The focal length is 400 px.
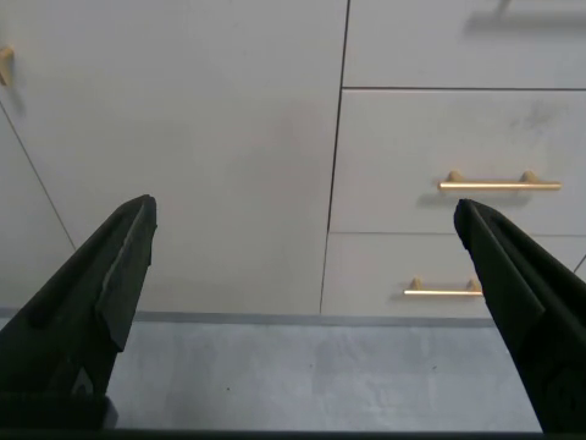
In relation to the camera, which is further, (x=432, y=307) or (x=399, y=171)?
(x=432, y=307)

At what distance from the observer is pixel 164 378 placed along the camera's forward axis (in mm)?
734

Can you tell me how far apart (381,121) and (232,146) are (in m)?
0.184

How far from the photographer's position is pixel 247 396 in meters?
0.711

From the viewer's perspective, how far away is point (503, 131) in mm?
496

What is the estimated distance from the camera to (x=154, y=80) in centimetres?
44.2

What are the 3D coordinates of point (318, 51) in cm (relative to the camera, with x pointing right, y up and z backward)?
(2.6, 17.6, -42.1)

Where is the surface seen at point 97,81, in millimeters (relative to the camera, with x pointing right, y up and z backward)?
(-220, 156, -442)

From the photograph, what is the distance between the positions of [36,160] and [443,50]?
0.519m

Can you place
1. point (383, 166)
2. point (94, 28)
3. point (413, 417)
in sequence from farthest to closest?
point (413, 417)
point (383, 166)
point (94, 28)

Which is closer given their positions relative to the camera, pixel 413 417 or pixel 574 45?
pixel 574 45

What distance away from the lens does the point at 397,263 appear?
67.8 cm

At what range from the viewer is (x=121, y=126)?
48.5 centimetres

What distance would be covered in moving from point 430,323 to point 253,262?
1.296 ft

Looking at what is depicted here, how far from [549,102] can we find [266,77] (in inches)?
12.79

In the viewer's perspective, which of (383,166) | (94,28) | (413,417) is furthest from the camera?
(413,417)

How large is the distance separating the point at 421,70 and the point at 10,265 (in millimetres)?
725

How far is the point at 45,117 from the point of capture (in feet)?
1.558

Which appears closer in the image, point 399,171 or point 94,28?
point 94,28

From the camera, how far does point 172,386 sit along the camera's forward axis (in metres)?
0.723

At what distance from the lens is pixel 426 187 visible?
0.559 metres

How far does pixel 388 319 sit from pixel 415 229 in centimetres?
26.7

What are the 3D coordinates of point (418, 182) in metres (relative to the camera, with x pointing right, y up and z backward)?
(0.169, 0.051, -0.552)
